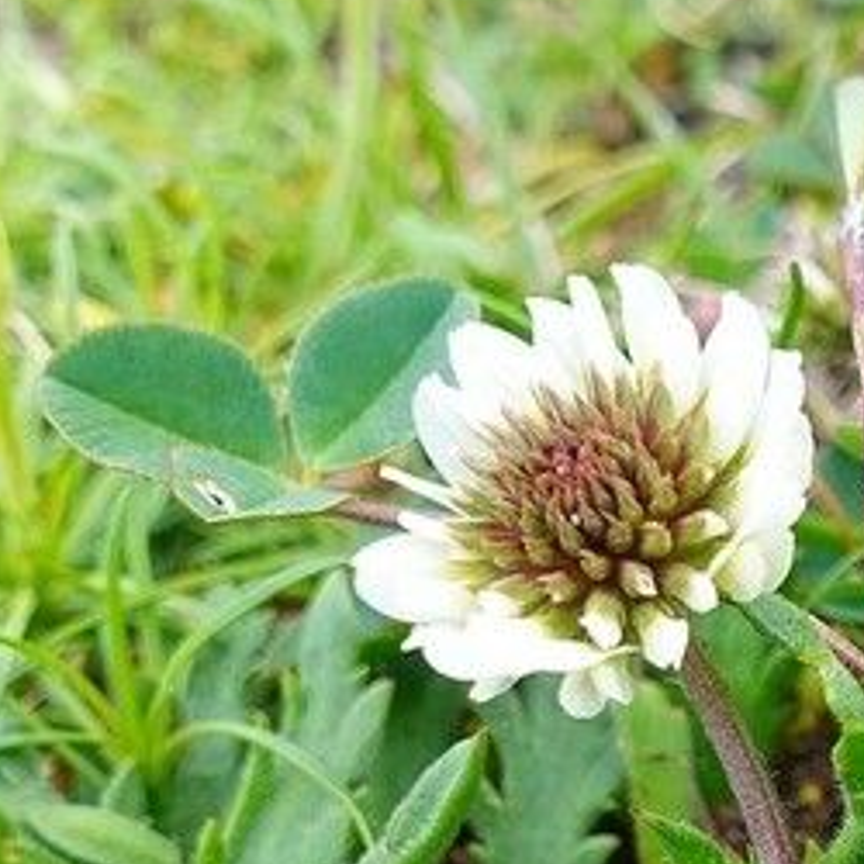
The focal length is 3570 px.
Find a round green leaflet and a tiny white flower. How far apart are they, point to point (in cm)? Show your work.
Round green leaflet: at (177, 419), depth ≈ 14.6 cm
Tiny white flower: at (596, 489), depth ≈ 13.2 cm
Offset across the image ≈ 1.9 cm
Depth offset = 14.6 - 13.2 = 1.4 cm
Distance = √(offset across the image² + depth offset²) = √(1.9² + 1.4²) = 2.4 cm
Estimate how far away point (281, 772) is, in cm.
15.1
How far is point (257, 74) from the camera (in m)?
0.210
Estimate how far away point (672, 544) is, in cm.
13.2
